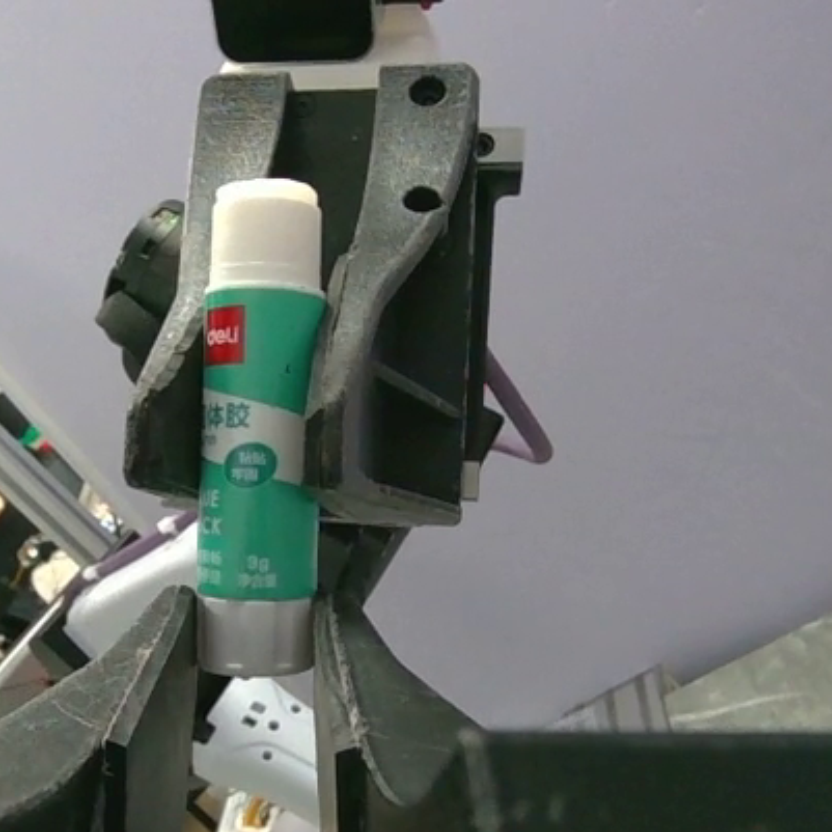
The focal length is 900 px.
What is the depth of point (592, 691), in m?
0.791
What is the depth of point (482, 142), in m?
0.214
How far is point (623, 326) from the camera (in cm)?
64.6
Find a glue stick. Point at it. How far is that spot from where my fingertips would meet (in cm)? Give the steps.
Where the fingertips would meet: pixel (261, 607), depth ≈ 14.9 cm
Glue stick: pixel (264, 268), depth ≈ 13.7 cm
Ahead = object depth - fingertip depth = 13.7 - 14.9 = -1.2 cm
Right of the fingertips ≈ 0.1 cm
Down from the fingertips ≈ -5.3 cm
Distance = √(ahead² + right² + down²) = √((-1.2)² + 0.1² + (-5.3)²) = 5.4 cm
